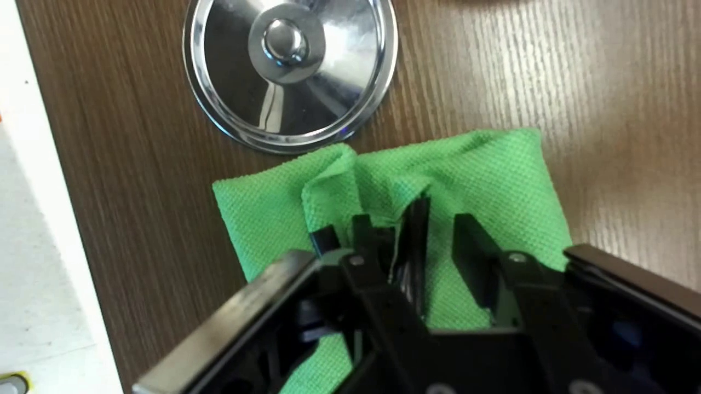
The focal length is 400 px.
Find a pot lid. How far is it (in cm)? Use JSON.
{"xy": [291, 59], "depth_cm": 18.4}
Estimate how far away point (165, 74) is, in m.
0.20
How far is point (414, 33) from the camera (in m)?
0.18
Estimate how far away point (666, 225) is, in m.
0.18
